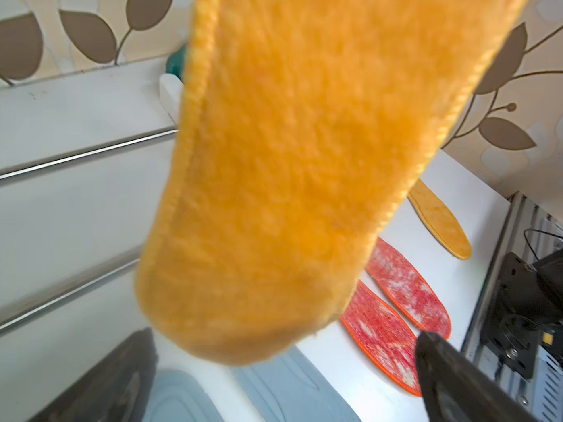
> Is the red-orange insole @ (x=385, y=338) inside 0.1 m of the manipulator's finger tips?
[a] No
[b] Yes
[a]
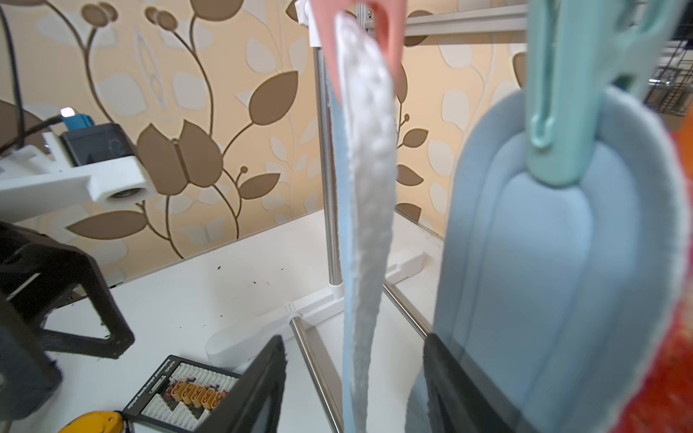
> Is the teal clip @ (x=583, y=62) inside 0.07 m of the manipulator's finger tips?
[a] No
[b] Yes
[a]
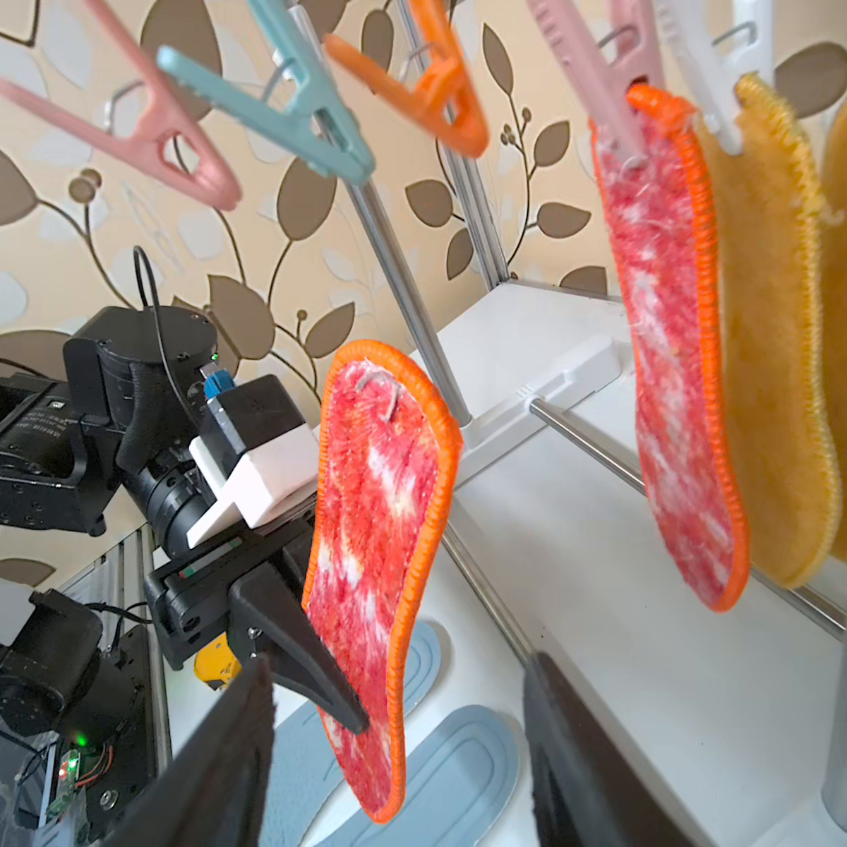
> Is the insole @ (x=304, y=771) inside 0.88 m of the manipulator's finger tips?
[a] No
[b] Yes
[b]
